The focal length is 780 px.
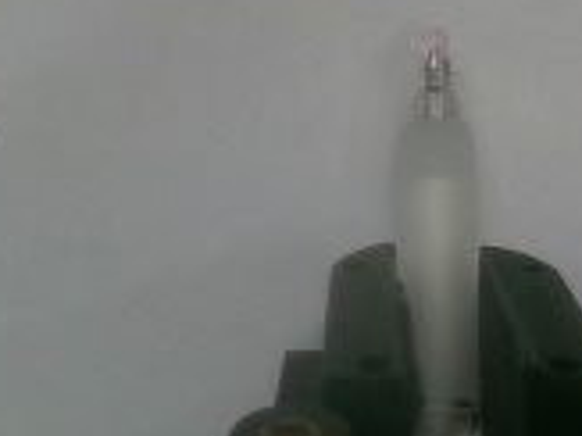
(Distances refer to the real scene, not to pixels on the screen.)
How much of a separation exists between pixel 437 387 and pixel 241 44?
6.4 cm

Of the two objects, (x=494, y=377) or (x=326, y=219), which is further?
(x=326, y=219)

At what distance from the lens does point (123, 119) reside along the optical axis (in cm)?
12.3

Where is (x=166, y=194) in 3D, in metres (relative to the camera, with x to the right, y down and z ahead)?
(-0.018, -0.003, 0.119)

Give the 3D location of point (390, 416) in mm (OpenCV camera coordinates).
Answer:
(10, 19, 74)

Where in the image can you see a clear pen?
(433,194)

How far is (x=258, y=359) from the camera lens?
4.40 inches

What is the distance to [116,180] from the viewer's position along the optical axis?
0.120 metres

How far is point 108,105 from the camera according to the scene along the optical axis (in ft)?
0.404

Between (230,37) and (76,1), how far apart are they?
25 mm

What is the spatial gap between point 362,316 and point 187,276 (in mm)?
38

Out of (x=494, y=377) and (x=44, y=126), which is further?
(x=44, y=126)

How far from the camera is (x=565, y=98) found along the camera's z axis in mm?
122

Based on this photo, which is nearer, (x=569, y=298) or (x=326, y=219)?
(x=569, y=298)

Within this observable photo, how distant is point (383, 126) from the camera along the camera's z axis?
0.395 feet

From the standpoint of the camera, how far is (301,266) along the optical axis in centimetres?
11.5

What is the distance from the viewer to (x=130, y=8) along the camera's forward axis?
0.419 ft

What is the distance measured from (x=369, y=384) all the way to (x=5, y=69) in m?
0.082
